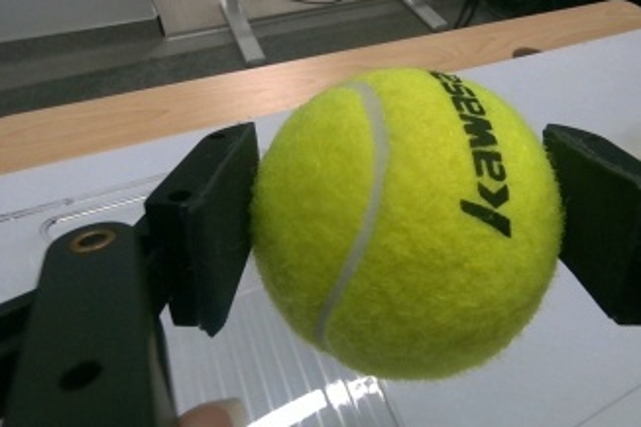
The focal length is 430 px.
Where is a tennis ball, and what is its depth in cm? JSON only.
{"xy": [407, 209], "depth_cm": 5.9}
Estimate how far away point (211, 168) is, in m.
0.08
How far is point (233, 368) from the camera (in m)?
0.23
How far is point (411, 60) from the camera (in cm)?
48.2
